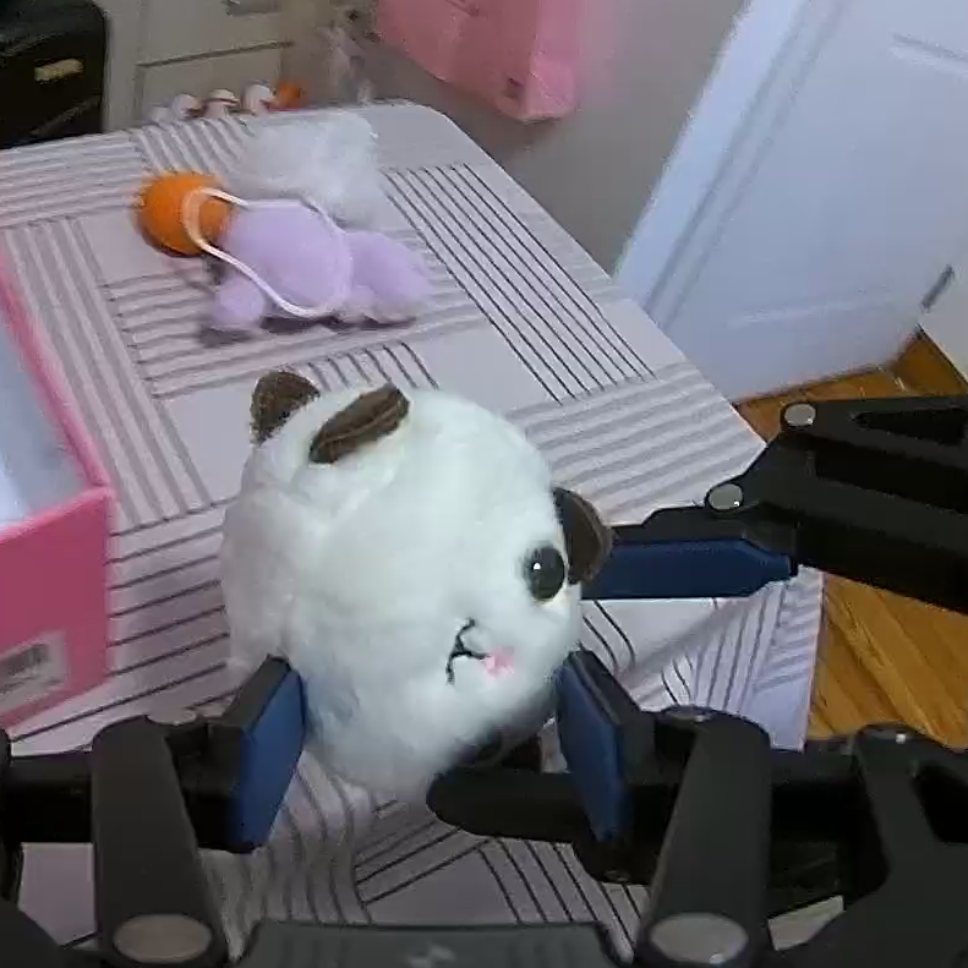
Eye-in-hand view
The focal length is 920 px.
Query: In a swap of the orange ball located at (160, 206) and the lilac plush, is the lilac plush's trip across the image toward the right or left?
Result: left
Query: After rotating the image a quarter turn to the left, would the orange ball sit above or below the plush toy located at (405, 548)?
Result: below
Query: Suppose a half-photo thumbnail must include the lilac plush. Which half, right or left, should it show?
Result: left
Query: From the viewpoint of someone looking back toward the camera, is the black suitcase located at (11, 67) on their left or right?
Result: right
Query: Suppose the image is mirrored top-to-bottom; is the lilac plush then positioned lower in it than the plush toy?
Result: yes
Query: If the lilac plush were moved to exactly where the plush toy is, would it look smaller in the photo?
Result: no
